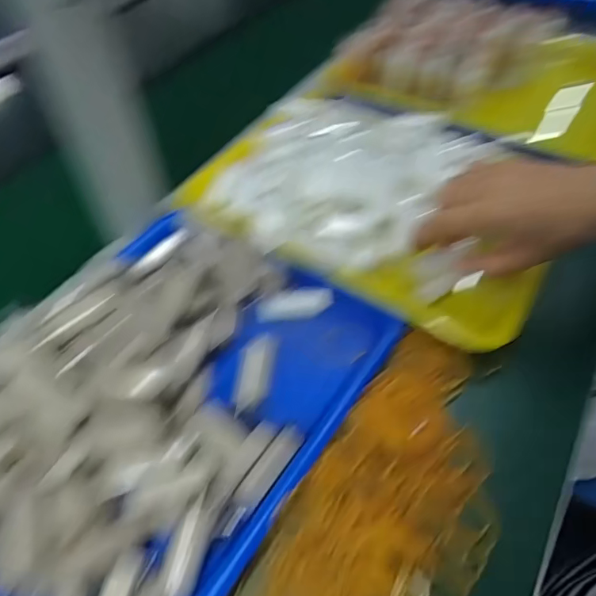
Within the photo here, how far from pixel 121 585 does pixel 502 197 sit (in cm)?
36.5

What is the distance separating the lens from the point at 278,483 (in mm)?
330

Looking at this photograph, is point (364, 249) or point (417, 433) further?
point (364, 249)

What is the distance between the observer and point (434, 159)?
49.4 cm

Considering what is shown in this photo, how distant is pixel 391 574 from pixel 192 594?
11.9cm

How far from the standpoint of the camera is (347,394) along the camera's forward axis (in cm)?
37.1

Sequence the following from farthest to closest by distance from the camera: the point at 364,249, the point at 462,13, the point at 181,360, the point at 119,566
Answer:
the point at 462,13 → the point at 364,249 → the point at 181,360 → the point at 119,566

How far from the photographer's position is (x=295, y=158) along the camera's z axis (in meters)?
0.49

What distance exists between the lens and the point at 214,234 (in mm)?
450

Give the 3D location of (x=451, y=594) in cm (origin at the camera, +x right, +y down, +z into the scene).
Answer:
(9.2, 17.8, 30.2)

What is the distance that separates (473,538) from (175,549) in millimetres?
186

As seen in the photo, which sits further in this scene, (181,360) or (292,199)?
(292,199)

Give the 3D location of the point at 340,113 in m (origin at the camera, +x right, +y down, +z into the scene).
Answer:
(0.046, -0.199, 0.542)

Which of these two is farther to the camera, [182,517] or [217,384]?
[217,384]

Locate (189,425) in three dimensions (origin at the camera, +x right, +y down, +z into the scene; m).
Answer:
(-0.073, 0.086, 0.339)

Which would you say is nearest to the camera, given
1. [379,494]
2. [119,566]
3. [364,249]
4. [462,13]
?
[119,566]

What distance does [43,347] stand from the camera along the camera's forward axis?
355 millimetres

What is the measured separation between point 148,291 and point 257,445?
0.462 feet

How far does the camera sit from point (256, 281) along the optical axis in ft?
1.38

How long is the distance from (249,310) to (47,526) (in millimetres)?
203

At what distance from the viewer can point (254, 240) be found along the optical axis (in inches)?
17.51

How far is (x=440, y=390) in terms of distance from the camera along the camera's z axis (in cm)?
38.3

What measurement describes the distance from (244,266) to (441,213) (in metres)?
0.17
